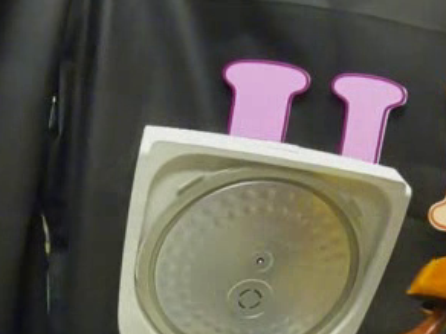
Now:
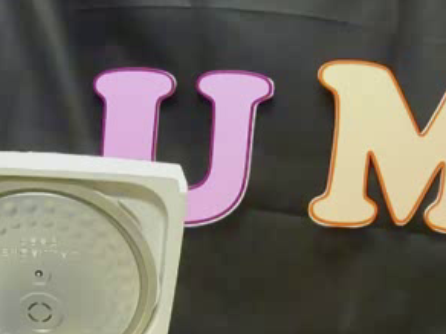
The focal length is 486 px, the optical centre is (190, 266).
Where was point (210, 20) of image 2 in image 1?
[345, 23]
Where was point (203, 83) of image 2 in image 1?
[338, 84]
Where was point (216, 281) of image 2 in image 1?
hidden
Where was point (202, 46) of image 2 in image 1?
[337, 48]
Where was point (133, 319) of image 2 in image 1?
[332, 310]
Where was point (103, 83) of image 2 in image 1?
[233, 72]
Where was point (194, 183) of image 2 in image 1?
hidden
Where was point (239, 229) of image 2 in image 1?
hidden
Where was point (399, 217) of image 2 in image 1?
out of view
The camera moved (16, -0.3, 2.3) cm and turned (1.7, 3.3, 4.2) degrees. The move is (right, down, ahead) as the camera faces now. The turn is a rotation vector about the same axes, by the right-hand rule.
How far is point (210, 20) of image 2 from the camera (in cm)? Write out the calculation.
Same point in image 1: (345, 23)
Lens distortion: too large to triangulate
Depth ≈ 71.0 cm
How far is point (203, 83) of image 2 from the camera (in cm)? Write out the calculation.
Same point in image 1: (338, 84)
Lens distortion: too large to triangulate
Depth ≈ 73.4 cm
